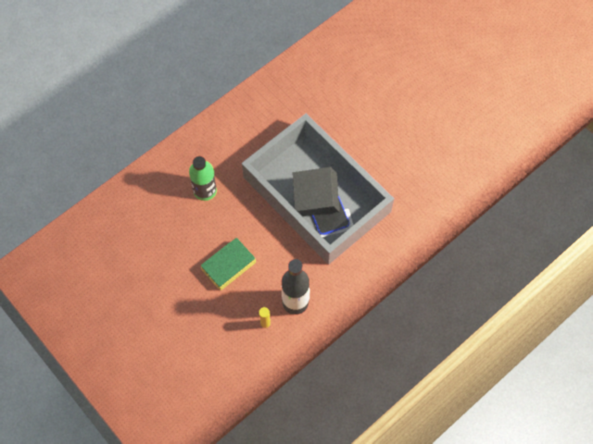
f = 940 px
The camera's distance to the box at (316, 191) comes out to 2.14 meters.
The span of the box at (316, 191) from edge to edge is 0.10 meters.
The breadth of the sponge at (228, 264) is about 0.07 meters.
The longest measurement of the sponge at (228, 264) is around 0.11 meters.
In the real scene, the sponge at (228, 264) and the box at (316, 191) are separated by 0.26 meters, point to point.
The camera is separated from the sponge at (228, 264) by 2.13 meters.
